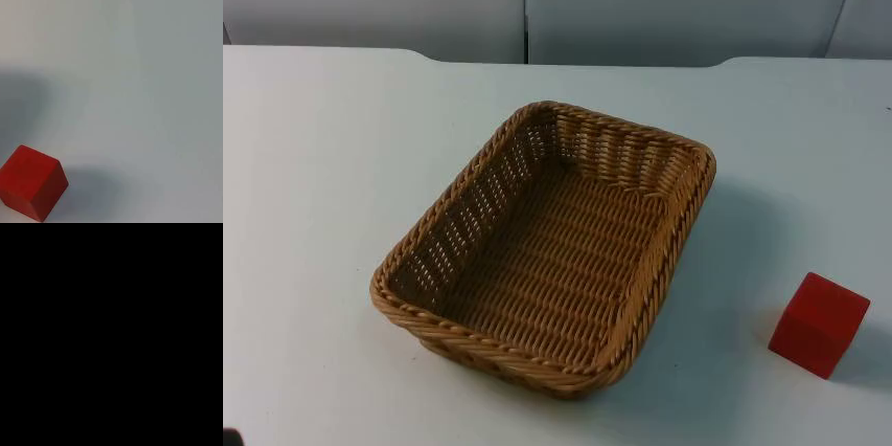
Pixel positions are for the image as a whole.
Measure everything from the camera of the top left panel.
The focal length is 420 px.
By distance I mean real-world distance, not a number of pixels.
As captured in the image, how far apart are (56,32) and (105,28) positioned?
0.240ft

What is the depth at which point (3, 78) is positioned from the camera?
567 millimetres

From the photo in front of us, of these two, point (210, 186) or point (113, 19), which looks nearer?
point (210, 186)

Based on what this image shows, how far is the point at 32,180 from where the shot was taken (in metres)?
0.396

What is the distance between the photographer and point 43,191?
0.397 metres

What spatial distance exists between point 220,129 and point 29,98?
0.790ft

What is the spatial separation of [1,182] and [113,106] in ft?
0.555

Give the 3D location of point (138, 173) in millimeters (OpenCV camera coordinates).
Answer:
(29, 65, 442)

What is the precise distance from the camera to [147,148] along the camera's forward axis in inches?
18.14

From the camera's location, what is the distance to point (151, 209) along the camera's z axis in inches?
16.28

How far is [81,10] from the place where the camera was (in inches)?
25.29

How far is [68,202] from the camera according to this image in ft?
1.415

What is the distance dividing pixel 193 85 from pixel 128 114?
3.51 inches

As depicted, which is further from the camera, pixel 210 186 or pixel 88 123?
pixel 88 123

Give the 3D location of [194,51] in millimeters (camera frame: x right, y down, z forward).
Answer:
(110, -80, 551)

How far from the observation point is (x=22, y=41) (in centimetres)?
61.3

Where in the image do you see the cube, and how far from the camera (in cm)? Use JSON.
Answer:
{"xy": [29, 182], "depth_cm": 39.5}
